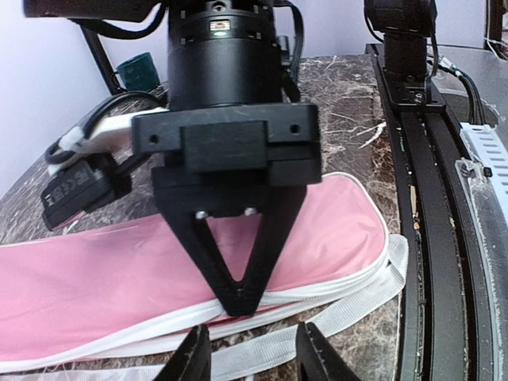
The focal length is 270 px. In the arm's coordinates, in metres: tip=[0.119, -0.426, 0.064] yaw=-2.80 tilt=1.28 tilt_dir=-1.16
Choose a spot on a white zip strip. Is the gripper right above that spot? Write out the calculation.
White zip strip: pixel (246, 359)
Going straight down, the gripper lands at: (276, 365)
Gap right in the picture ~ -0.016 m
Gap up in the picture ~ 0.005 m
Picture right, in the arm's axes = (cos(yaw), sin(yaw)) = (cos(-2.80), sin(-2.80)) = (-0.942, -0.335)
Picture up, in the arm's axes = (-sin(yaw), cos(yaw)) = (0.335, -0.942)
Move = gap right * picture right + gap up * picture up = -0.016 * (-0.942, -0.335) + 0.005 * (0.335, -0.942) = (0.017, 0.001) m
Target = tip + move = (0.119, -0.426) + (0.017, 0.001) = (0.136, -0.425) m
Length of the move = sqrt(0.017**2 + 0.001**2) = 0.017 m
Lined up (within 0.02 m)? 0.017 < 0.02, so yes
